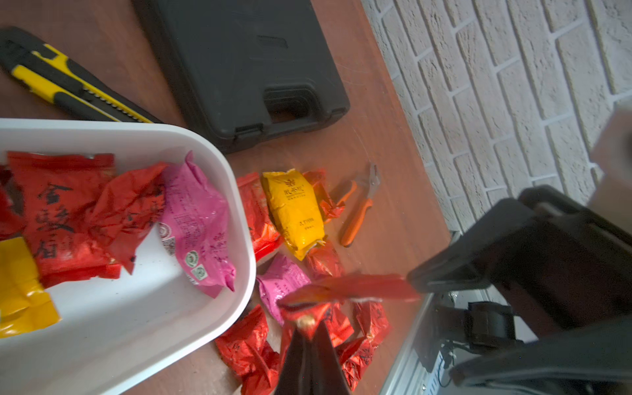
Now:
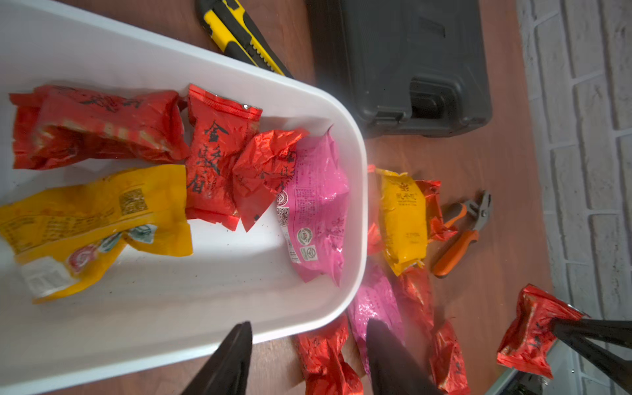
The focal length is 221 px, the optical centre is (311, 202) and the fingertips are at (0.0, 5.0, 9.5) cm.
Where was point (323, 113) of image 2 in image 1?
[178, 143]
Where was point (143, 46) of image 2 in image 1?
out of view
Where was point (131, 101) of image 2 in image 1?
out of view
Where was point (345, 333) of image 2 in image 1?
[265, 327]
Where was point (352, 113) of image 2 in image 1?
[207, 136]
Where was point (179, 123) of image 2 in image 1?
[3, 195]
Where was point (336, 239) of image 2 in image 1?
[219, 252]
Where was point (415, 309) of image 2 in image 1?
[328, 281]
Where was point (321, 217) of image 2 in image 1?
[205, 236]
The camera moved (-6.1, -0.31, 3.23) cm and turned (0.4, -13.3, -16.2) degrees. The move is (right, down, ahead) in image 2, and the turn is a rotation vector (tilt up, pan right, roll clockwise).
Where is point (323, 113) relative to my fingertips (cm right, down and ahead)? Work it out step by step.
Match in image 1: (178, 143)
Lens distortion: small
Corrected for the turn = (178, 143) rotated by (-0.4, 13.3, 16.2) degrees = (259, 125)
Parallax in x = 259 − 323 = -64 px
Pixels from centre = 259 − 311 = -52 px
Depth = (focal length × move right − pixels from centre × move ahead) ÷ parallax = (221 × (-6.1) − (-52) × 3.23) ÷ (-64) = (-1348.1 − (-167.96)) ÷ (-64) = -1180.14 ÷ (-64) = 18.4 cm
Right of the camera ≈ 0.9 cm
Down from the camera ≈ -6.9 cm
Offset = (right, down, depth) − fingertips = (0.9, -6.9, 18.4) − (0.0, 5.0, 9.5) = (0.9, -11.9, 8.9) cm
If I closed now, would that point be between the fingertips? no
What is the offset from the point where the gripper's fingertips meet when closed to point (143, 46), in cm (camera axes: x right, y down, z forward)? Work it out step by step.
Match in image 1: out of view, so can't triangulate
Depth by eye ≈ 12.4 cm
Right of the camera ≈ -9.5 cm
Down from the camera ≈ -8.2 cm
Offset = (right, down, depth) − fingertips = (-9.5, -8.2, 12.4) − (0.0, 5.0, 9.5) = (-9.5, -13.2, 2.9) cm
If I closed now, would that point be between the fingertips? no
